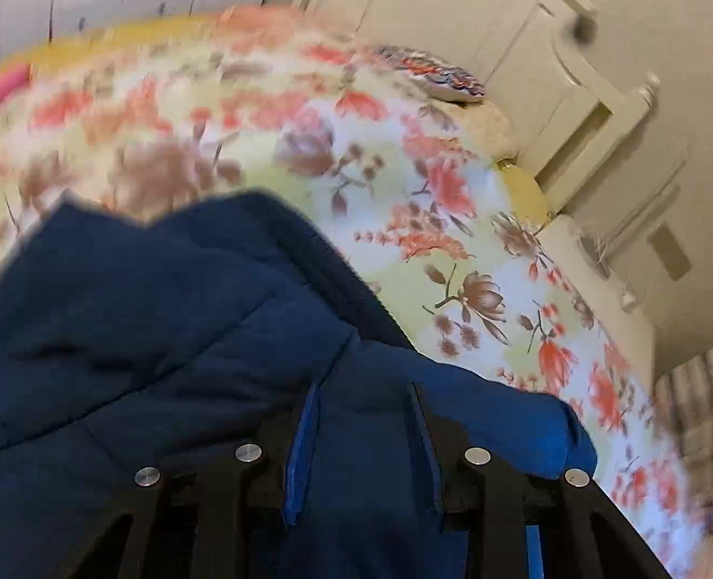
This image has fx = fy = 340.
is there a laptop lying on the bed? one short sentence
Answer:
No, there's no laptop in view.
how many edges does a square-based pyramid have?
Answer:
8 edges
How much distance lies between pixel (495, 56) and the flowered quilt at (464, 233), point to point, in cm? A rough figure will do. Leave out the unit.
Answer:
93
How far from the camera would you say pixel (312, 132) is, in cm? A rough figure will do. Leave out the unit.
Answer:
29
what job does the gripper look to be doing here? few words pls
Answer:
handling dark blue fabric on a bed
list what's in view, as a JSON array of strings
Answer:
["dark blue cloth item", "floral bedding", "patterned cushion", "cream bed frame", "yellow fabric", "wall", "black gripper fingers"]
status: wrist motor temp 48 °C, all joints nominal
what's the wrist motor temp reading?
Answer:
48 °C
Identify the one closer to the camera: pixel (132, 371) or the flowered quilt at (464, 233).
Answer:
pixel (132, 371)
